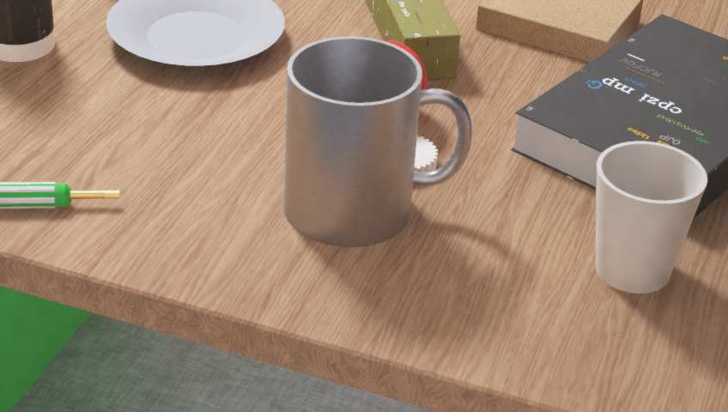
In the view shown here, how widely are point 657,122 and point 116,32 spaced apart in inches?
16.64

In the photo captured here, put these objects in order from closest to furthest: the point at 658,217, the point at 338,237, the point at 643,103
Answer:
the point at 658,217, the point at 338,237, the point at 643,103

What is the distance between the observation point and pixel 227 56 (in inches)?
45.51

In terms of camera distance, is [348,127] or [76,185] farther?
[76,185]

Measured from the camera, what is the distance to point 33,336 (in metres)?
2.115

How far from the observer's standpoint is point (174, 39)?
118.6 centimetres

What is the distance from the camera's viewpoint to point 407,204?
99.4 cm

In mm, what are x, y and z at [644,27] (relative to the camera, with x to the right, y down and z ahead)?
(222, -141, 1181)

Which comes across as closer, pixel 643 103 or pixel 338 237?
pixel 338 237

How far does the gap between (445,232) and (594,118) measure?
0.151 metres

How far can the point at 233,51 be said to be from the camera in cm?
117.7

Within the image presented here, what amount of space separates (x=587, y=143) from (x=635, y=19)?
0.793 feet

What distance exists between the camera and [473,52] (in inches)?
47.30

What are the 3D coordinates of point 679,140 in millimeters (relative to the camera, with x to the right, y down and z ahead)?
(222, -46, 1049)

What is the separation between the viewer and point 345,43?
98.8cm

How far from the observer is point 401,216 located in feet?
3.254

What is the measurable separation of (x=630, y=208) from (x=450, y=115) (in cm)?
24.1
